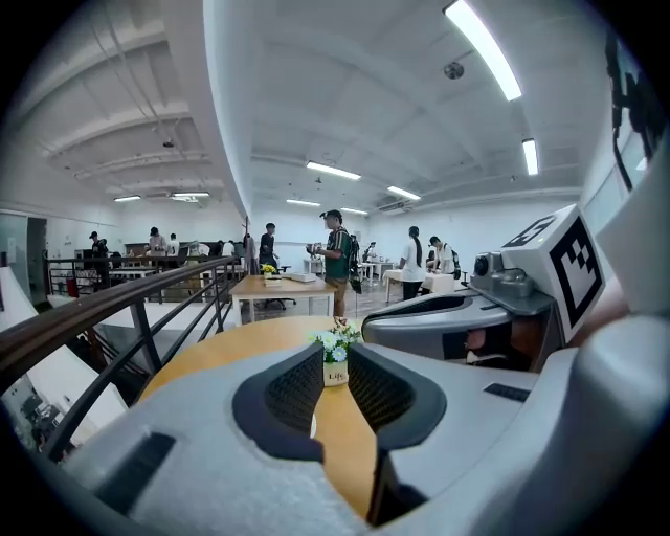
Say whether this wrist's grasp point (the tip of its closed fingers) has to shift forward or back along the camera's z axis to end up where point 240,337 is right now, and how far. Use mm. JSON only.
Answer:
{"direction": "forward", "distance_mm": 464}

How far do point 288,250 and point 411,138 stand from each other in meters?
5.314

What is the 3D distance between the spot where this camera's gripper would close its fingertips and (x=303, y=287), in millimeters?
1530

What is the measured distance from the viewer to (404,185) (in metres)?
4.928

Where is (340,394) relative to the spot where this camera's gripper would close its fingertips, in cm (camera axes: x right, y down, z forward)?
(0.3, 28.0, 23.9)

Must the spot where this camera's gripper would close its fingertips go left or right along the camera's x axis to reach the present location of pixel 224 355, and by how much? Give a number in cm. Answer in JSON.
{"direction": "left", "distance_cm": 39.8}

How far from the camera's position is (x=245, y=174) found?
300.5 cm

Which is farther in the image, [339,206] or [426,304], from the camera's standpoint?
[339,206]

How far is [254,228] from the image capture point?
5601 millimetres

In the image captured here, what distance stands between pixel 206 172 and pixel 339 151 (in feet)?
12.498

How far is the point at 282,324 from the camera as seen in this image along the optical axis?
0.751 meters

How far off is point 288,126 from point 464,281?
225.79 inches

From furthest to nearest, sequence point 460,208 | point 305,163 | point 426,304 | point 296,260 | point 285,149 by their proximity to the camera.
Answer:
point 296,260 → point 460,208 → point 305,163 → point 285,149 → point 426,304

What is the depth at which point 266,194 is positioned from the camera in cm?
558.6

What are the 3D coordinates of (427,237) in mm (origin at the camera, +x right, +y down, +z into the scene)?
(3207, -1063, 5073)

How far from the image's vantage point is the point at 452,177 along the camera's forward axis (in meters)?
3.811

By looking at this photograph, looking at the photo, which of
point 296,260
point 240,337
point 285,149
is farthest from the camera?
point 296,260

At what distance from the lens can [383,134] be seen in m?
2.690

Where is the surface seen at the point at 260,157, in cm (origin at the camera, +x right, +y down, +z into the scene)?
(-189.1, -272.4, 323.4)

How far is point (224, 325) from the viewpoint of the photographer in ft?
5.886

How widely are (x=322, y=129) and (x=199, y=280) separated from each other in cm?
385.3

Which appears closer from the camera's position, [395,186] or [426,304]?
[426,304]

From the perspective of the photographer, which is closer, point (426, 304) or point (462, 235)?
point (426, 304)

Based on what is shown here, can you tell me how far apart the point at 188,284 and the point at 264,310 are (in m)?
1.900

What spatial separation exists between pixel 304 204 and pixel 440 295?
6623mm

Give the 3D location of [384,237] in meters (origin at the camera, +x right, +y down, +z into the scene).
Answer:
(2.046, -1.282, 6.490)

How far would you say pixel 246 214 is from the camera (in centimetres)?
385.0
